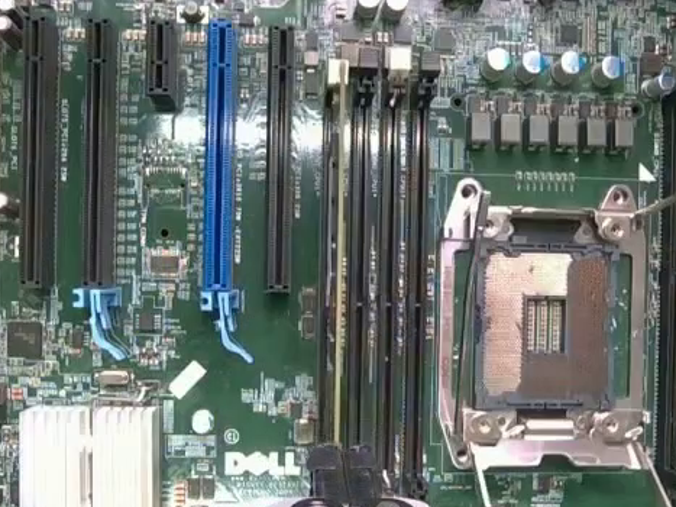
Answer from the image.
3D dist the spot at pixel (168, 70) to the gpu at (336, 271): 8.8 cm
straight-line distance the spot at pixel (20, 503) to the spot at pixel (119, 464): 3.4 cm
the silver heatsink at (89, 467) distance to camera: 18.0 cm
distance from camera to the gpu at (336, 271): 19.6 cm
